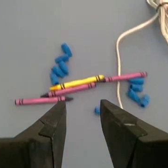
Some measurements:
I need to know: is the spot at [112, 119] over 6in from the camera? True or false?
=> False
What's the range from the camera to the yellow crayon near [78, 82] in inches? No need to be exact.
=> 10in
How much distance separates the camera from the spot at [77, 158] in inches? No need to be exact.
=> 9in
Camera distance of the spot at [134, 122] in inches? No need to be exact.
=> 3in
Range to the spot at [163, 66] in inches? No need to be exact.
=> 11in
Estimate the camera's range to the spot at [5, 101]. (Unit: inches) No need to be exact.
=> 9in
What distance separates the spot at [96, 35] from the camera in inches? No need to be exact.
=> 11in
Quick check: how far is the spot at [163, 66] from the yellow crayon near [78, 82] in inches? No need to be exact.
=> 6in
